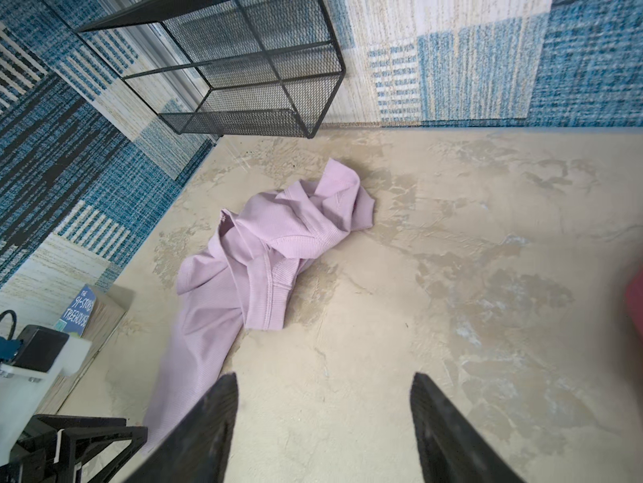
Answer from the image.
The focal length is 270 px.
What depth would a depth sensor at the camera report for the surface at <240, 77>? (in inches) Around 19.5 in.
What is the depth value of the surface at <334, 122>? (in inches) The depth is 19.4 in.
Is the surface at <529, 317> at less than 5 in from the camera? No
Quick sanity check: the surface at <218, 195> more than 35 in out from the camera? No
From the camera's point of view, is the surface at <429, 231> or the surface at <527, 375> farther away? It's the surface at <429, 231>.
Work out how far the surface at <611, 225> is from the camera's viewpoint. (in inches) That's 9.5 in.
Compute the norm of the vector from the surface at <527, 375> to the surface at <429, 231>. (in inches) They're about 5.9 in apart.
